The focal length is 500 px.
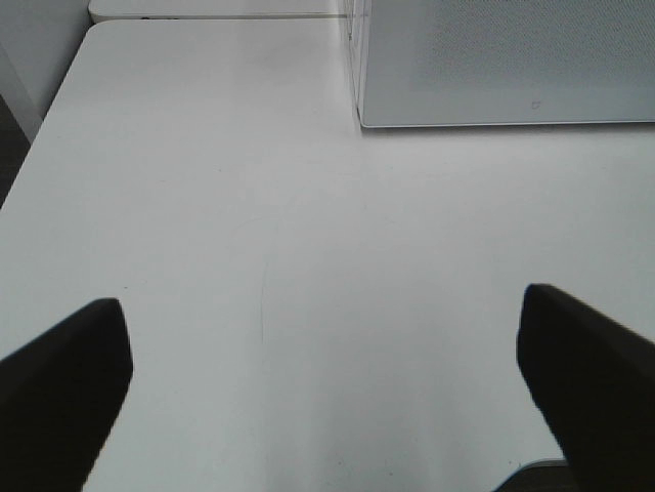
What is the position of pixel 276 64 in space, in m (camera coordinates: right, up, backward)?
(-0.061, 0.198, -0.630)

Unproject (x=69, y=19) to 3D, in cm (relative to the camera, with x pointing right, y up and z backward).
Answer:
(-32.9, 26.1, -65.5)

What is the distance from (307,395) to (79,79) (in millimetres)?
477

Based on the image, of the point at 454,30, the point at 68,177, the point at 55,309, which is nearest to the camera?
the point at 55,309

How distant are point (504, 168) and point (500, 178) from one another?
0.016 meters

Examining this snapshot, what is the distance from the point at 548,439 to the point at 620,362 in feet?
0.971

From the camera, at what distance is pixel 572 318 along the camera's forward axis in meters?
0.102

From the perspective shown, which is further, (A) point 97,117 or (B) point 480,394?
(A) point 97,117

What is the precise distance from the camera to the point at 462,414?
0.350 metres

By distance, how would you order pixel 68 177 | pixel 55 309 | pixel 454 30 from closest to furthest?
1. pixel 55 309
2. pixel 454 30
3. pixel 68 177

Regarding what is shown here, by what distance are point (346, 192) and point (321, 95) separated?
0.513 ft

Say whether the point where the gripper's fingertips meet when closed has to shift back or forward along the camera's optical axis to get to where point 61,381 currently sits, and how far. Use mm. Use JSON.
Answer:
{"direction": "back", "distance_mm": 29}

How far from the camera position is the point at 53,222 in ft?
1.512

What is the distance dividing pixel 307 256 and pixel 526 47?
0.273m

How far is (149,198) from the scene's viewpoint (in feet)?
1.579

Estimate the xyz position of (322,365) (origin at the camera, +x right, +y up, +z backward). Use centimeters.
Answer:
(-0.2, -10.4, -37.2)

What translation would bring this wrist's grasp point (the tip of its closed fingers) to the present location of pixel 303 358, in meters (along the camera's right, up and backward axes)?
(-0.016, -0.068, -0.255)

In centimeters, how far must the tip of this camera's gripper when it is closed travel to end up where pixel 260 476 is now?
24.3

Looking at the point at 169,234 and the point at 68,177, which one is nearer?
the point at 169,234

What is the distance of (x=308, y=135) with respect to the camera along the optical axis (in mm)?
542

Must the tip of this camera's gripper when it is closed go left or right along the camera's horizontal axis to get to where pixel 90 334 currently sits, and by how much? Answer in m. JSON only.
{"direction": "left", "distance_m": 0.047}

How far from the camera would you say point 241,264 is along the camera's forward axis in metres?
0.431

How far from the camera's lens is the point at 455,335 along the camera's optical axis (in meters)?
0.389

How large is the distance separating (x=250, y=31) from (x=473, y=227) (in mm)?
417

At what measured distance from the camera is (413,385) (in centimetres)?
36.3

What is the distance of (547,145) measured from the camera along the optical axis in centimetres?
52.8
